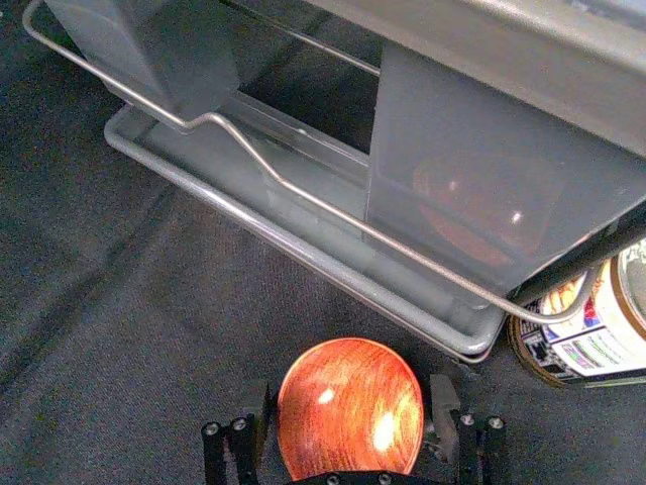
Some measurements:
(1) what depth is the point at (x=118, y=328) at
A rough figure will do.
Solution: 20 centimeters
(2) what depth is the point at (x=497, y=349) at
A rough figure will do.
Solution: 19 centimeters
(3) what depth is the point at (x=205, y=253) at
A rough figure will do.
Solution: 21 centimeters
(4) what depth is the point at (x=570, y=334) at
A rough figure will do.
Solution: 14 centimeters
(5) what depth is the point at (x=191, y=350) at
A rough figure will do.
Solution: 20 centimeters
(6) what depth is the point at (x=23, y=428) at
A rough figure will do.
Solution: 19 centimeters
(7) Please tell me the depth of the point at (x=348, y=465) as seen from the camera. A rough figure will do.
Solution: 16 centimeters
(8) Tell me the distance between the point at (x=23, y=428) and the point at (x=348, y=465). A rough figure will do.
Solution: 15 centimeters
